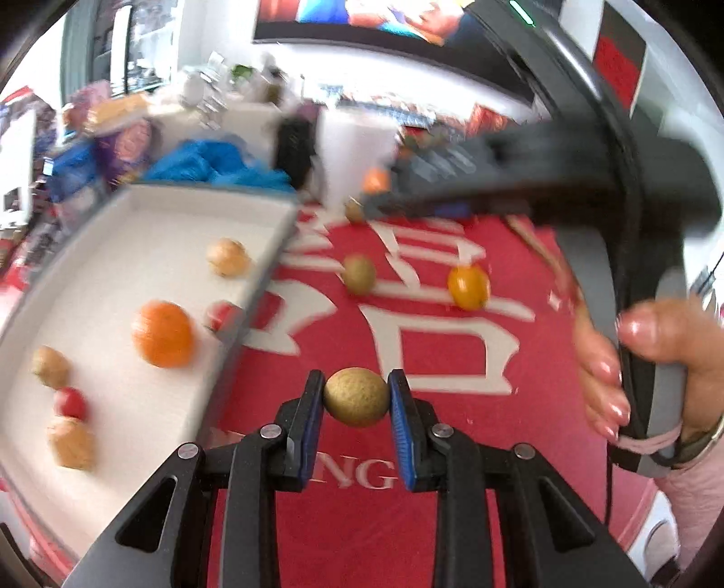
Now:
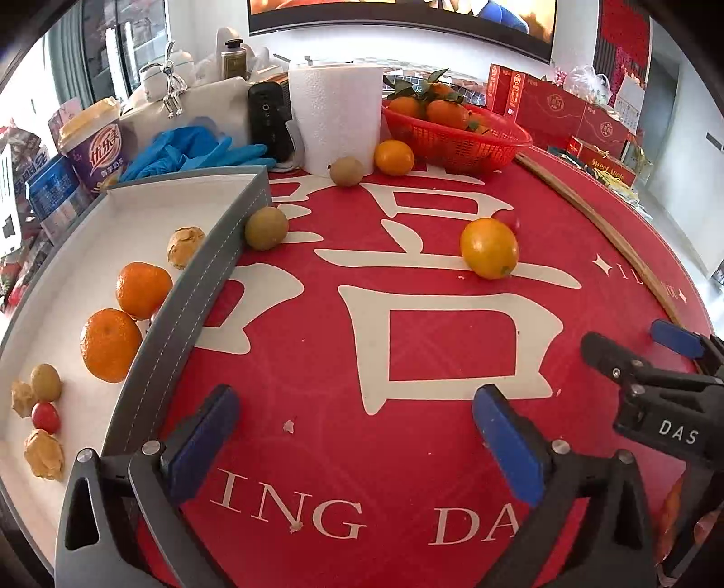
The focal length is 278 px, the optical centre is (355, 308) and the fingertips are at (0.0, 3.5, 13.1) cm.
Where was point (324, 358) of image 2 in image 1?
[355, 359]
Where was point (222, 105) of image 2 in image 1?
[255, 127]
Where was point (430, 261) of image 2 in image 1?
[425, 293]
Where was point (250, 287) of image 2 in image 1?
[287, 300]
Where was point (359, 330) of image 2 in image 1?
[379, 341]
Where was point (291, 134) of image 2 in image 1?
[312, 168]
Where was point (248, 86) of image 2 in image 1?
[281, 115]
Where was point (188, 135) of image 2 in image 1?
[219, 150]
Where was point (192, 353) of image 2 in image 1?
[243, 351]
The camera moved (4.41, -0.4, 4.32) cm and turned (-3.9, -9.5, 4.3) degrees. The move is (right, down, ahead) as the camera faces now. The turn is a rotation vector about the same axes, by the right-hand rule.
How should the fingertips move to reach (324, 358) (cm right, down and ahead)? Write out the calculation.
Same point in image 1: (355, 359)
Lens distortion: small
With the camera's turn undone = (355, 359) rotated by (3.9, 9.5, -4.3) degrees = (404, 338)
Disparity in x = 404 − 324 = 80 px
Pixels from centre = 404 − 355 = 49 px
Depth = (focal length × move right − pixels from centre × move ahead) ÷ disparity = (278 × 4.41 − 49 × 4.32) ÷ 80 = (1225.98 − 211.68) ÷ 80 = 1014.3 ÷ 80 = 12.7 cm
Right of the camera = (x − centre x) × depth ÷ focal length = (324 − 355) × 12.7 ÷ 278 = -1.4 cm
Down from the camera = (y − centre y) × depth ÷ focal length = (358 − 308) × 12.7 ÷ 278 = 2.3 cm
From the fingertips = (right, down, depth) − fingertips = (-1.4, 2.3, 12.7) − (0.0, 3.5, 13.1) = (-1.4, -1.2, -0.4) cm
Between the fingers? maybe
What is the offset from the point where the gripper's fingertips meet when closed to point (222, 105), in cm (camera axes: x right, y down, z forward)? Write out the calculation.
Same point in image 1: (255, 127)
Lens distortion: too large to triangulate
Estimated depth ≈ 18.1 cm
Right of the camera ≈ -12.0 cm
Down from the camera ≈ -18.5 cm
From the fingertips = (right, down, depth) − fingertips = (-12.0, -18.5, 18.1) − (0.0, 3.5, 13.1) = (-12.0, -22.0, 5.0) cm
Between the fingers? no
